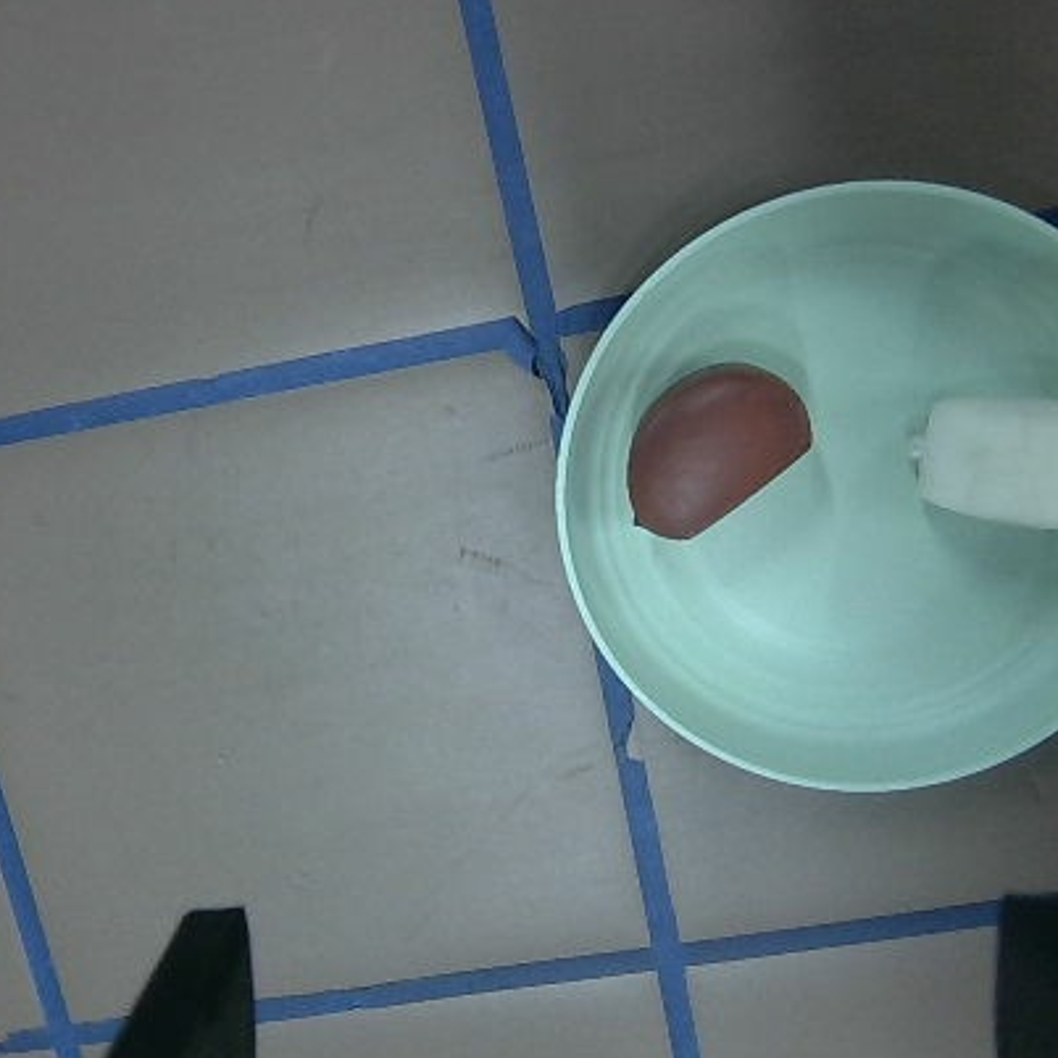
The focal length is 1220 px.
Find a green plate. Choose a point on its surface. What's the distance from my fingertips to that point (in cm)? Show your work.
Where the fingertips would meet: at (615, 937), depth ~ 16.0 cm
Green plate: at (848, 638), depth ~ 42.2 cm
Forward = object depth - fingertip depth = 42.2 - 16.0 = 26.2 cm
Right of the fingertips ~ 10.1 cm
Down from the fingertips ~ -0.9 cm
Distance = sqrt(forward**2 + right**2 + down**2) = sqrt(26.2**2 + 10.1**2 + (-0.9)**2) = 28.1 cm
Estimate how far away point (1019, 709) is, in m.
0.41
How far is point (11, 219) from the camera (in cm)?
42.2
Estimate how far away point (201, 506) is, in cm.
43.7
